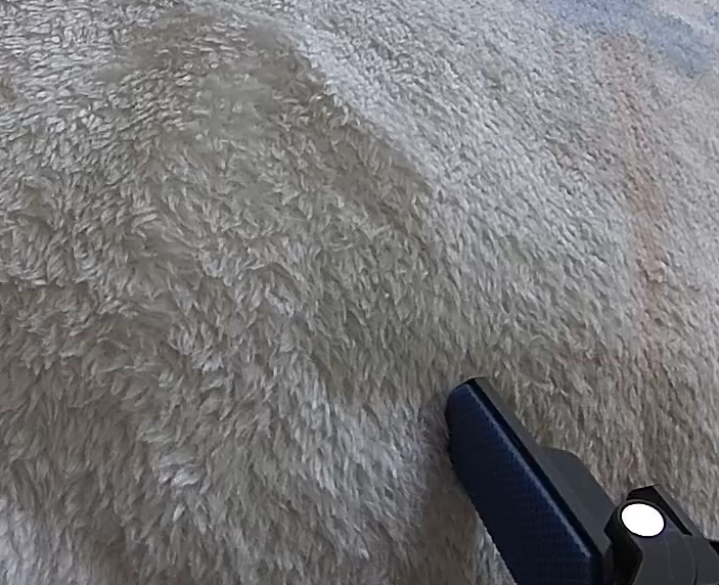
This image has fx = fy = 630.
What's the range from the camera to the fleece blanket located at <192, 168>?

12.5 cm

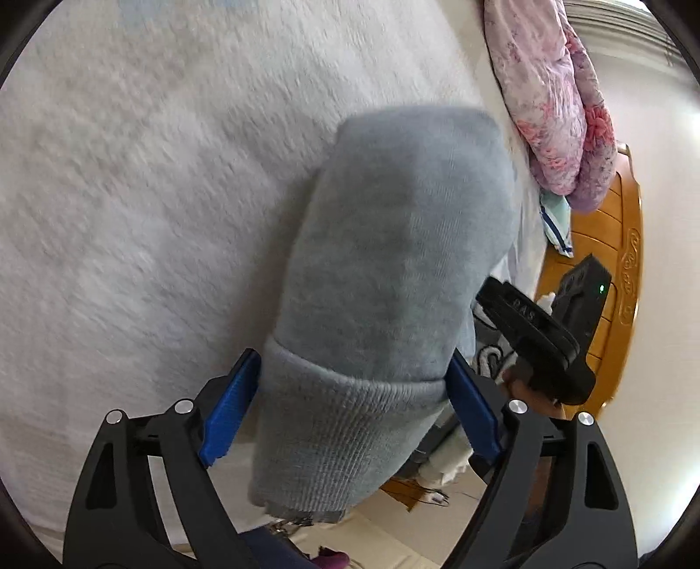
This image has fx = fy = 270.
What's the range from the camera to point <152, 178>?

8.7 cm

